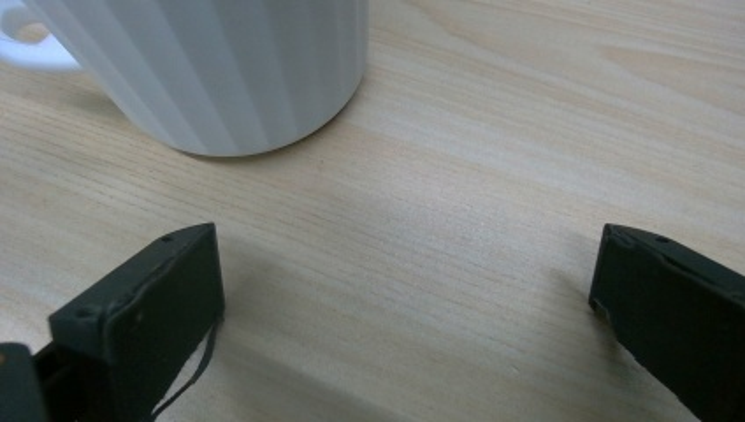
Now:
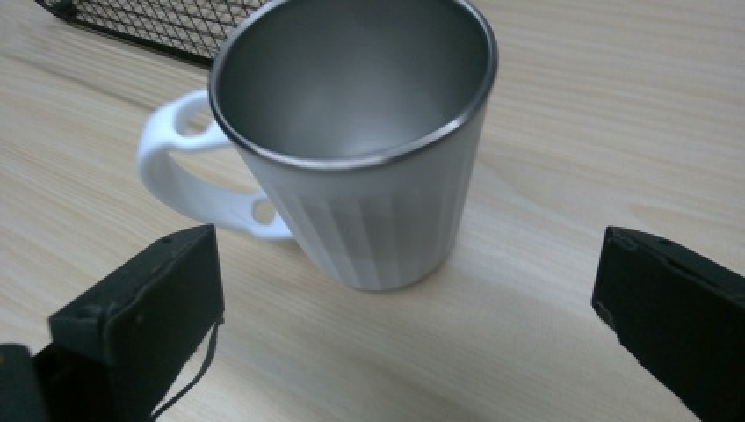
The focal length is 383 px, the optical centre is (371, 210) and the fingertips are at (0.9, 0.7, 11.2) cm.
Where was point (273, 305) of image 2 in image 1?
[69, 191]
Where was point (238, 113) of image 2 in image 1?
out of view
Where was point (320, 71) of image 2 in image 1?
out of view
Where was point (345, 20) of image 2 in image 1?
out of view
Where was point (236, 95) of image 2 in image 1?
out of view
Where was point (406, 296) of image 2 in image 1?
[282, 164]
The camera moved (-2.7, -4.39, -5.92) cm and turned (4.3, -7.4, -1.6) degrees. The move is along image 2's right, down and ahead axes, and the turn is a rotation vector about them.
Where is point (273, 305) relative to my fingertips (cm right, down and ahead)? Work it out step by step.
Match in image 1: (69, 191)
Lens distortion: small
Corrected for the turn = (69, 191) rotated by (-4.3, 7.4, 1.6) degrees = (143, 213)
Disparity in x = 143 - 273 = -130 px
Pixels from centre = 143 - 371 = -228 px
Depth = (focal length * move right - pixels from centre * move ahead) / disparity = (383 * (-2.7) - (-228) * (-5.92)) / (-130) = (-1034.1 - 1349.76) / (-130) = -2383.86 / (-130) = 18.3 cm
Right of the camera = (x - centre x) * depth / focal length = (273 - 371) * 18.3 / 383 = -4.7 cm
Down from the camera = (y - centre y) * depth / focal length = (305 - 210) * 18.3 / 383 = 4.5 cm
From the fingertips = (right, down, depth) - fingertips = (-4.7, 4.5, 18.3) - (0.9, 0.7, 11.2) = (-5.6, 3.8, 7.1) cm
Between the fingers? no
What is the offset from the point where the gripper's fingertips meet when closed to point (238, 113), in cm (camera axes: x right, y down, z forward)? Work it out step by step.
Match in image 1: out of view, so can't triangulate
Depth: about 12.1 cm
Right of the camera = (x - centre x) * depth / focal length = (238 - 371) * 12.1 / 383 = -4.2 cm
Down from the camera = (y - centre y) * depth / focal length = (113 - 210) * 12.1 / 383 = -3.1 cm
From the fingertips = (right, down, depth) - fingertips = (-4.2, -3.1, 12.1) - (0.9, 0.7, 11.2) = (-5.1, -3.8, 0.9) cm
Between the fingers? no
